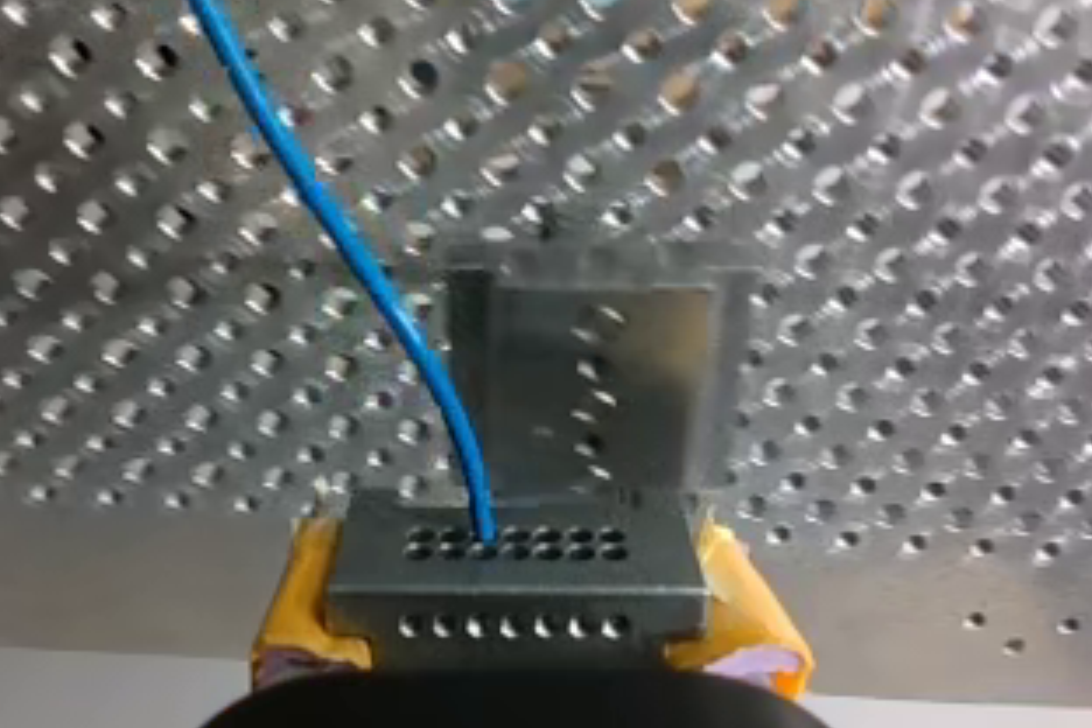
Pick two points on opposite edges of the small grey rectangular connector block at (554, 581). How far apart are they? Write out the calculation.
Real size ≈ 4.0 cm
Endpoints: (330, 581), (701, 581)
Apparent size = 701 - 330 = 371 px
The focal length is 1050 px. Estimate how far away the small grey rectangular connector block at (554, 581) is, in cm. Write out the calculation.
Distance = focal length · real size / apparent size = 1050 · 4.0 / 371 = 11.3 cm
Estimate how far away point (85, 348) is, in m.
0.29
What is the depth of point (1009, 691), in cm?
35.3
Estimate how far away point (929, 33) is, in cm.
23.7
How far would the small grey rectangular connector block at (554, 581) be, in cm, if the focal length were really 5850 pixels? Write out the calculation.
Distance = focal length · real size / apparent size = 5850 · 4.0 / 371 = 63.1 cm
